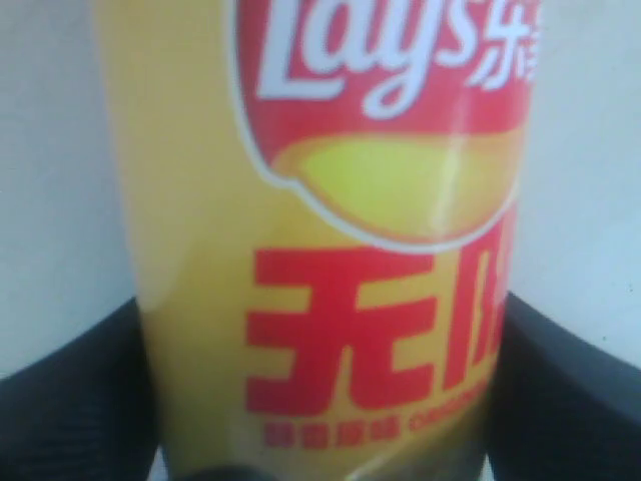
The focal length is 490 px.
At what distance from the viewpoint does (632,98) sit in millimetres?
138

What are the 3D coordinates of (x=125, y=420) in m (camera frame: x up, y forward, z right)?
(-0.035, 0.086, -0.033)

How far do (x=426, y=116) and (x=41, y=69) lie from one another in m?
0.092

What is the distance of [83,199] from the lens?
0.121 m

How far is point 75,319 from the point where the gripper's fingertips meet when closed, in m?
0.065

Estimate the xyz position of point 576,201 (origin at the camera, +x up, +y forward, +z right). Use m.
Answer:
(0.005, 0.144, 0.075)

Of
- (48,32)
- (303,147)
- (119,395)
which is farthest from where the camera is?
(48,32)

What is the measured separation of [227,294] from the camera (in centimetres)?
6.9

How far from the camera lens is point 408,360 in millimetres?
73

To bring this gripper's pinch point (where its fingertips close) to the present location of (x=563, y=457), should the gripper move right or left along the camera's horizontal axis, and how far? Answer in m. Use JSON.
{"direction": "right", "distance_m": 0.036}

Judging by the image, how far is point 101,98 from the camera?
0.380 feet

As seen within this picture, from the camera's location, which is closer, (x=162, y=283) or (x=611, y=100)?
(x=162, y=283)

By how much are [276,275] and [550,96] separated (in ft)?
0.340

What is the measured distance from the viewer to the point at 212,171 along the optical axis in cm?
6.4

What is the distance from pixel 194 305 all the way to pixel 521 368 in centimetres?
5.6

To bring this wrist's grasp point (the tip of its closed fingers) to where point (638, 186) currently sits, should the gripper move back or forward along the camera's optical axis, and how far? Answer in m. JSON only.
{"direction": "forward", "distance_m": 0.027}

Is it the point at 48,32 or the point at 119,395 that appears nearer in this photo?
the point at 119,395

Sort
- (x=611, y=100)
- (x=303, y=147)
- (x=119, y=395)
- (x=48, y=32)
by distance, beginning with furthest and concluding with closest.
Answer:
(x=611, y=100)
(x=48, y=32)
(x=119, y=395)
(x=303, y=147)

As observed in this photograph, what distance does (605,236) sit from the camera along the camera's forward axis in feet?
0.489

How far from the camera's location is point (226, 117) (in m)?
0.062

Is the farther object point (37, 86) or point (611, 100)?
point (611, 100)

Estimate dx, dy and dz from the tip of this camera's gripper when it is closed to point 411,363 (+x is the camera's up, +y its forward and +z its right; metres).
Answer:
(0.010, -0.047, 0.012)

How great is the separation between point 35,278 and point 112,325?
1.77 inches

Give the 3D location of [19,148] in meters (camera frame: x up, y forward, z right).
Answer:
(0.016, 0.115, -0.069)

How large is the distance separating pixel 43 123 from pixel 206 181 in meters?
0.072

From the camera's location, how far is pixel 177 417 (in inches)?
3.19
